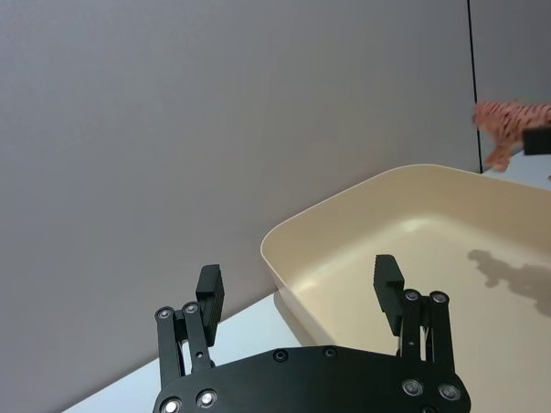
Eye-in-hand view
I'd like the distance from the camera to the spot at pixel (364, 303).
0.375 meters

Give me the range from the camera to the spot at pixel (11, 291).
0.309 meters

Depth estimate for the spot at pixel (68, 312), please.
0.336 meters

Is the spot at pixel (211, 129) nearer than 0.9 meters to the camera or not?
Yep

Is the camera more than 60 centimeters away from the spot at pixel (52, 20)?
Nope

